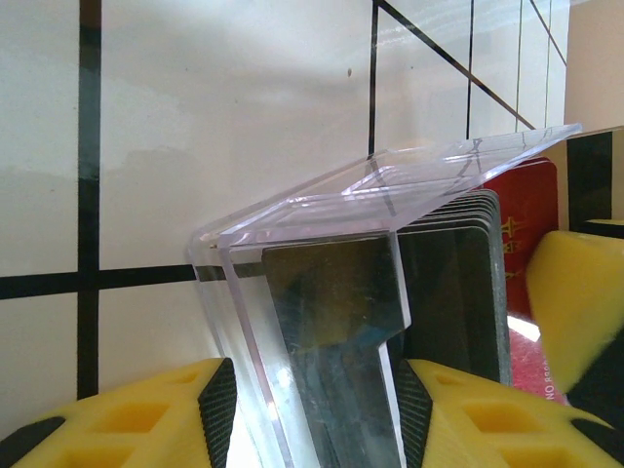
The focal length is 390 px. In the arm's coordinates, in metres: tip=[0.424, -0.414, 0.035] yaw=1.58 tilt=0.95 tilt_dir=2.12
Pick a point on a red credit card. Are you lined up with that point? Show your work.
Red credit card: at (525, 189)
Going straight down, the gripper lands at: (262, 358)
Error right in the picture ≈ 0.046 m
Error up in the picture ≈ 0.047 m
Picture right, in the arm's axes = (cos(yaw), sin(yaw)) = (cos(1.58), sin(1.58)) = (-0.009, 1.000)
Picture up, in the arm's axes = (-sin(yaw), cos(yaw)) = (-1.000, -0.009)
Move = error right × picture right + error up × picture up = 0.046 × (-0.009, 1.000) + 0.047 × (-1.000, -0.009) = (-0.047, 0.046) m
Goal = tip + move = (0.424, -0.414) + (-0.047, 0.046) = (0.377, -0.368) m
Distance to move = √((-0.047)² + 0.046²) = 0.066 m
Lined up (within 0.02 m)? 0.066 ≥ 0.02, so no
